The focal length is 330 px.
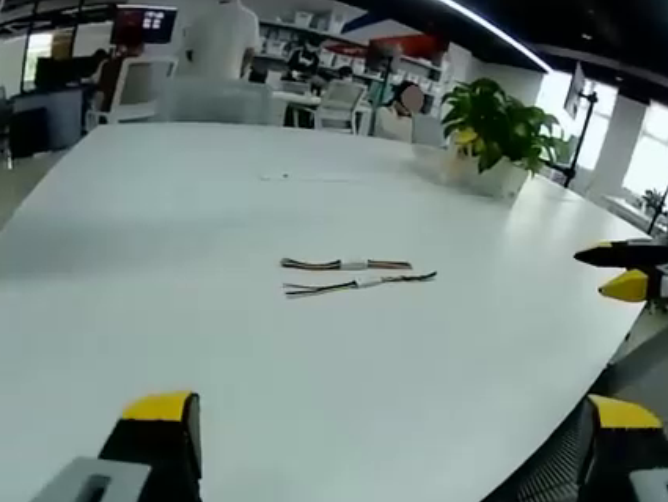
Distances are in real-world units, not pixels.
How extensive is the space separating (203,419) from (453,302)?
280 mm

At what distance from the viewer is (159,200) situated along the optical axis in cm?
44.5

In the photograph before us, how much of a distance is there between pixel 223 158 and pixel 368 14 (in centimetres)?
604.4

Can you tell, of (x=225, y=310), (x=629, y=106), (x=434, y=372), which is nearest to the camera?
(x=434, y=372)

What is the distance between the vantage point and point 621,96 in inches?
144.94

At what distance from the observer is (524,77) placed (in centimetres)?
525.9

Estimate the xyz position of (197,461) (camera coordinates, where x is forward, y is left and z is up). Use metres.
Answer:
(0.083, 0.046, -0.065)

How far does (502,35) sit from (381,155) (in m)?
5.293

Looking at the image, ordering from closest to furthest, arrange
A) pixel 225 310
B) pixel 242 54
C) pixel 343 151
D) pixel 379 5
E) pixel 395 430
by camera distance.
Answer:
pixel 395 430
pixel 225 310
pixel 343 151
pixel 242 54
pixel 379 5

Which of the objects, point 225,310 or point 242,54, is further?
point 242,54

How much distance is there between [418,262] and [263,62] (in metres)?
5.359

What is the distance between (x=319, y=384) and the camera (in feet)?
0.749

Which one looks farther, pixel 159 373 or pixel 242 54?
pixel 242 54

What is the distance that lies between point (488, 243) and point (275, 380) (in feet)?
1.469

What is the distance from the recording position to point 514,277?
1.408ft

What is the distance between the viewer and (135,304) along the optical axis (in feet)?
0.844

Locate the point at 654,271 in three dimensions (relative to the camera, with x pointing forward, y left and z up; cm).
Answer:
(19.8, -29.0, -2.1)

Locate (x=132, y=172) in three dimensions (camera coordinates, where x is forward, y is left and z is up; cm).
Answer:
(52.2, 38.0, 13.9)

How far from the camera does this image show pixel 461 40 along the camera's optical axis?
219.36 inches

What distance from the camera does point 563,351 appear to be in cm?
29.0

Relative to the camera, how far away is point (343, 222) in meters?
0.492

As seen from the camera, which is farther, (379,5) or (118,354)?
(379,5)

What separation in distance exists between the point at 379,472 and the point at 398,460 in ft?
0.054
